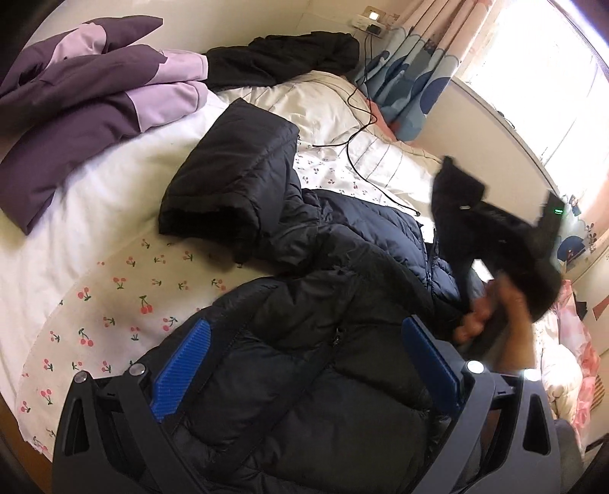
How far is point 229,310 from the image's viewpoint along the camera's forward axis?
7.81 inches

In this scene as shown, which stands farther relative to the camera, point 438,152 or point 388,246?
point 438,152

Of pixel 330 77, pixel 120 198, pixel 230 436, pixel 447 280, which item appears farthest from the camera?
pixel 330 77

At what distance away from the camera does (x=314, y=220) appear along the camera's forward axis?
0.942ft

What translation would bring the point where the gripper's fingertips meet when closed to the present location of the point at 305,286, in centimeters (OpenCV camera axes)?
(0.0, -0.5, 9.2)

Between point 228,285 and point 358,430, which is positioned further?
point 228,285

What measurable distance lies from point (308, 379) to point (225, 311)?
0.314 ft

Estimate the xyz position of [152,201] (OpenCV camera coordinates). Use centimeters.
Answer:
(-18.1, -6.3, 23.1)

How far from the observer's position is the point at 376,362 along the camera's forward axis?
0.199 m

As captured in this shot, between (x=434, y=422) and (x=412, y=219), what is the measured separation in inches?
15.75

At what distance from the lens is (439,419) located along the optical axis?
0.606 ft

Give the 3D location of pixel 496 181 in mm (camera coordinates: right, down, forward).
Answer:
(940, -362, 827)

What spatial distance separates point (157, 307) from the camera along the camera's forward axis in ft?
0.631

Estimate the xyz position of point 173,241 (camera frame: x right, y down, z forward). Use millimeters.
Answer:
(-150, -15, 238)

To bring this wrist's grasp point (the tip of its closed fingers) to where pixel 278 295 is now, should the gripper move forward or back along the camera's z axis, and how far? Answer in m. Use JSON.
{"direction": "forward", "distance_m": 0.084}

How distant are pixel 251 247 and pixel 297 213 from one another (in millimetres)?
90

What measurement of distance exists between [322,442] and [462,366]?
0.427ft

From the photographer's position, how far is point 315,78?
1.978ft

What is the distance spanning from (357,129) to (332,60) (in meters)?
0.323

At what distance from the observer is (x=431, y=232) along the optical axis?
571 mm

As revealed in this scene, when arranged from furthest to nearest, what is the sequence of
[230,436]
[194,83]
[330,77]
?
[330,77] > [194,83] > [230,436]

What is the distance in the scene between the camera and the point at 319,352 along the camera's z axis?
208mm

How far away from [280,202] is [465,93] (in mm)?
1055

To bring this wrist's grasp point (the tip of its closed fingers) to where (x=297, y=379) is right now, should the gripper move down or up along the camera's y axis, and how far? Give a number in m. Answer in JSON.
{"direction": "down", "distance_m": 0.072}

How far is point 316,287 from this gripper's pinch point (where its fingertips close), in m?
0.093

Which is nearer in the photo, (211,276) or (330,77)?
(211,276)

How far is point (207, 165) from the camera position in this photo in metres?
0.177
